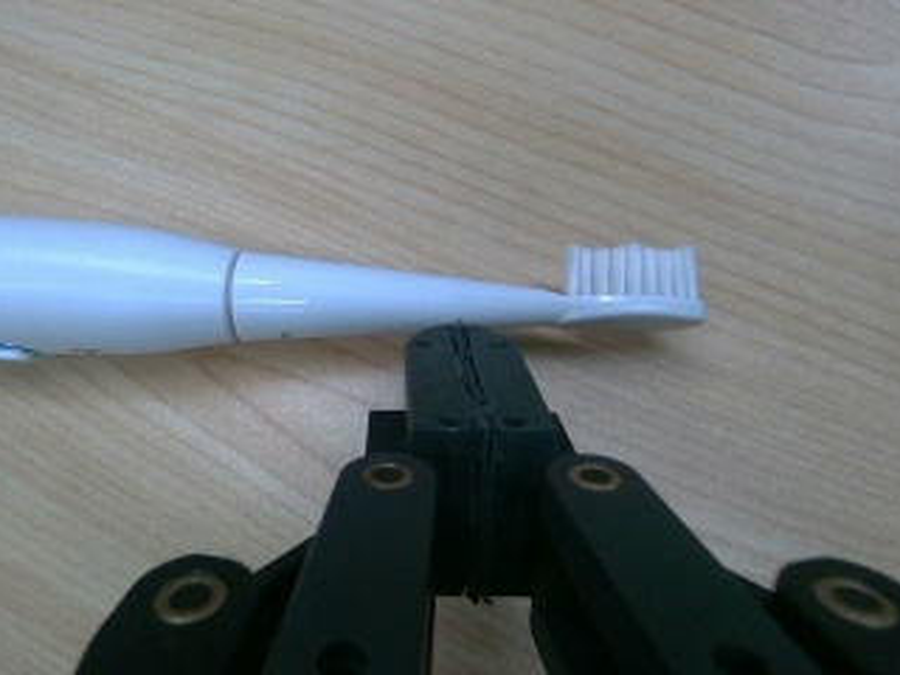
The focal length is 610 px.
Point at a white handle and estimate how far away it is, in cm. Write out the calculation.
Position in the image: (1, 288)
Opposite edges: (16, 355), (24, 217)
Size in the image = √((24 - 16)² + (355 - 217)²) = 138 px
Real size ≈ 2.5 cm
Depth = focal length × real size / size in the image = 610 × 2.5 / 138 = 11.1 cm
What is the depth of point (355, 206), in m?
0.129
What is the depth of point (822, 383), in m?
0.115
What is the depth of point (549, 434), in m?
0.075
